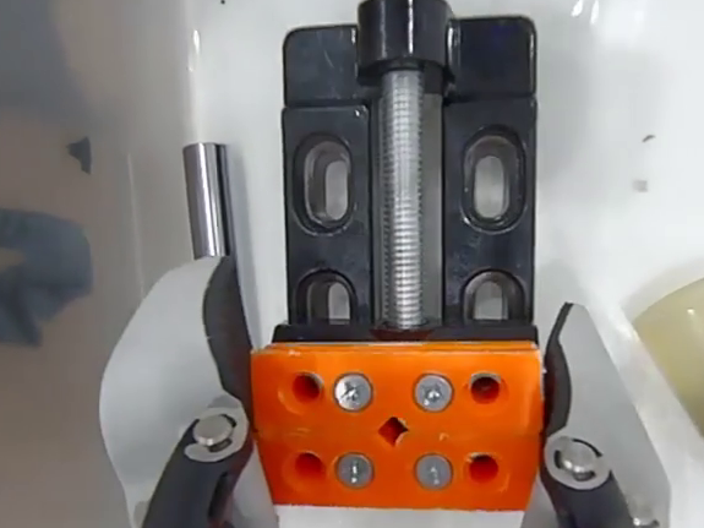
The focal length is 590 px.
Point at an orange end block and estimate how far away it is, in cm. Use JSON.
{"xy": [486, 433], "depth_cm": 10.7}
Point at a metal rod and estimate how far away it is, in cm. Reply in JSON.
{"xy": [208, 199], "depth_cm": 16.3}
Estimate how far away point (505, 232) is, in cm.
12.4
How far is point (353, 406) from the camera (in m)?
0.11
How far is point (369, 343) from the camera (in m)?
0.11
